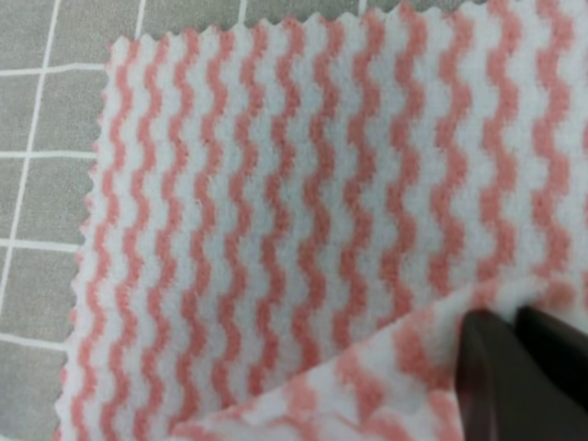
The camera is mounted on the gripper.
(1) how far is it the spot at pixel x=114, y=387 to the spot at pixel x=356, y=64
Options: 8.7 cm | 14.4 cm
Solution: 14.4 cm
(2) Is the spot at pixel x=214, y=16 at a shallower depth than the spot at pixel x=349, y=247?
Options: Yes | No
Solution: No
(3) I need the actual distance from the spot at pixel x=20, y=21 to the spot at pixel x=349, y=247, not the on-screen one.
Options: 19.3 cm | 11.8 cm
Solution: 19.3 cm
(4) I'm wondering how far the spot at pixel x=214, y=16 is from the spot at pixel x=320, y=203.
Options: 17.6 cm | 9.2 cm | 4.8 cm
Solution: 9.2 cm
